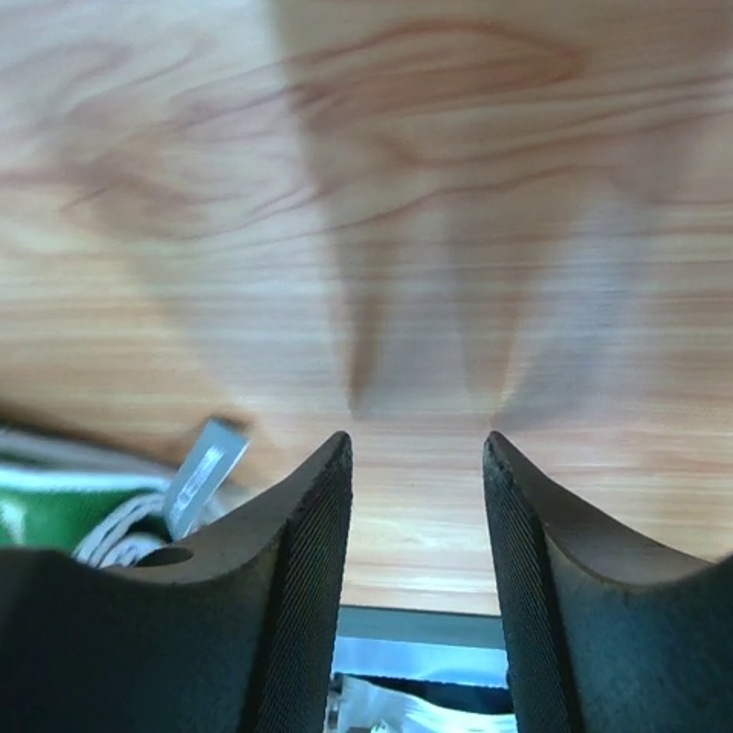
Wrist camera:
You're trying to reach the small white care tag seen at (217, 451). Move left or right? left
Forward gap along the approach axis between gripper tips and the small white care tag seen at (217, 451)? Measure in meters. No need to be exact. 0.01 meters
